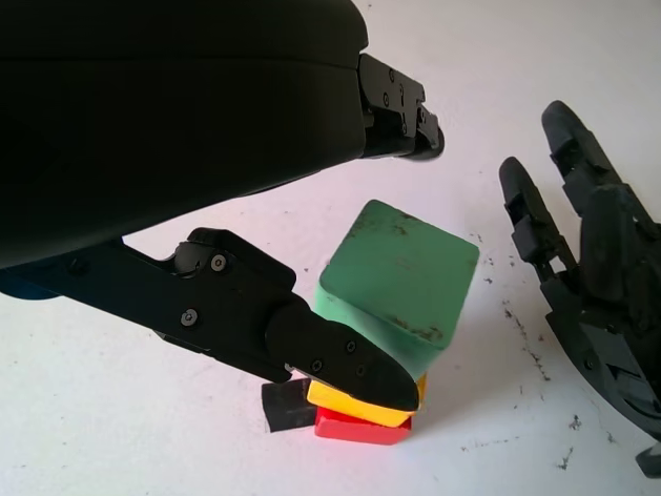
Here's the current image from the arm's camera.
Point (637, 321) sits 18.3 centimetres from the camera.
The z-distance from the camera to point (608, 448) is 26.3 centimetres.
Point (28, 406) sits 24.3 centimetres from the camera.
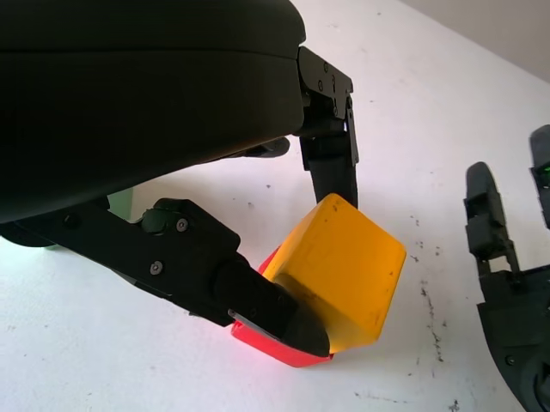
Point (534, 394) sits 17.2 centimetres from the camera.
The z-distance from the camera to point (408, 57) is 43.1 centimetres.
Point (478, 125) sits 41.4 centimetres from the camera.
